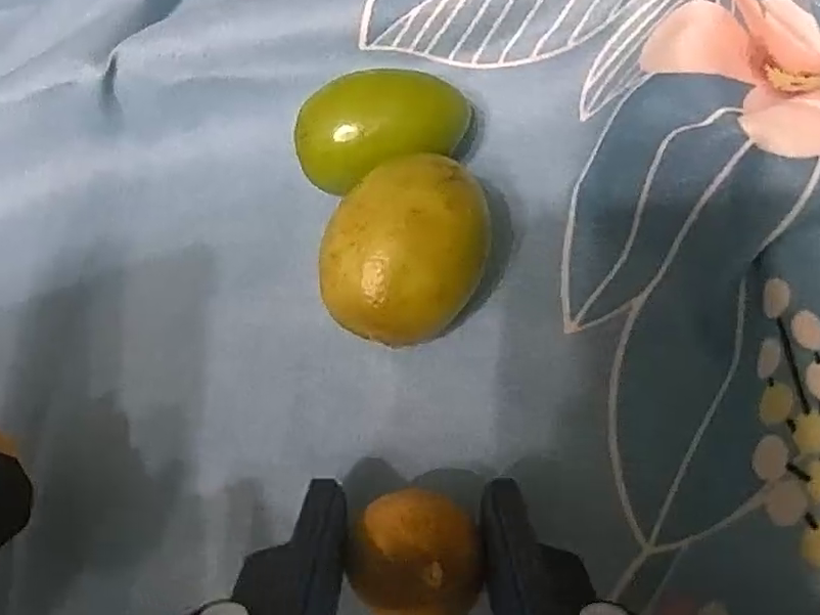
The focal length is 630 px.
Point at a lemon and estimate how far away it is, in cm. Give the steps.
Position in the image: (407, 238)
Opposite edges: (374, 341), (436, 154)
Span in the image = sqrt((436 - 374)^2 + (341 - 154)^2) = 197 px
Actual span ≈ 4.2 cm
Depth = focal length * actual span / span in the image = 630 * 4.2 / 197 = 13.4 cm
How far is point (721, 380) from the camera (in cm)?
11.9
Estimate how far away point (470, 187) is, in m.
0.13
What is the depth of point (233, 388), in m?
0.15
